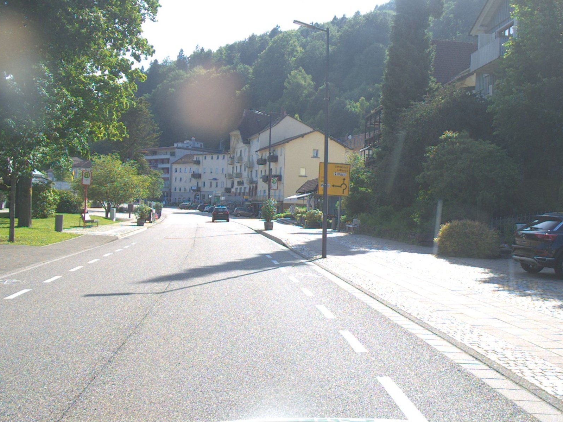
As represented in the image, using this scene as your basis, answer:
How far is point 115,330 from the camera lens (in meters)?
7.25

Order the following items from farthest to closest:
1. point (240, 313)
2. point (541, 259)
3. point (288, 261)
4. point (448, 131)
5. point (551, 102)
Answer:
point (448, 131) > point (551, 102) > point (288, 261) > point (541, 259) > point (240, 313)

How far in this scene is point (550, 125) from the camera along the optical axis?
23.9 m

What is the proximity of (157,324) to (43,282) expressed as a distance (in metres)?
5.44

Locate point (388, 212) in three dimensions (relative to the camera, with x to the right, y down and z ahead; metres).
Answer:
(5.99, 0.06, 31.48)

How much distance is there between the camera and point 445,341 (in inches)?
263

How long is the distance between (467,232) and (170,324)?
13.8 meters

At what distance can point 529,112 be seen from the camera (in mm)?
24249

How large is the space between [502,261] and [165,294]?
11.4 metres

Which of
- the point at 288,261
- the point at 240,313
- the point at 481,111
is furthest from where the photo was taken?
the point at 481,111

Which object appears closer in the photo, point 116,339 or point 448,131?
point 116,339

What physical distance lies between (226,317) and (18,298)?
4023 mm

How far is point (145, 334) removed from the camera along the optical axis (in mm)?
7030

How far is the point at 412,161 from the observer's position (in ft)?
92.9

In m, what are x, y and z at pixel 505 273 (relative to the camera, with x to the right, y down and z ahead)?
(5.77, 1.53, 14.48)

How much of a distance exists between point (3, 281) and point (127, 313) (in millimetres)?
5029

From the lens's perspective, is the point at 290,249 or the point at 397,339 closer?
the point at 397,339

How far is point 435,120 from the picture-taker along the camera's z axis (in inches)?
1098

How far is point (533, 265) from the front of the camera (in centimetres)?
1504

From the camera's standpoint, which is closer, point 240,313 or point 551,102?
point 240,313

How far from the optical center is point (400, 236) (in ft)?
87.2

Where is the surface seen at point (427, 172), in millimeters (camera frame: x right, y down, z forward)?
(6378, -1620, 24621)

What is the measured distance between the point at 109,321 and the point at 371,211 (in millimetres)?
30722
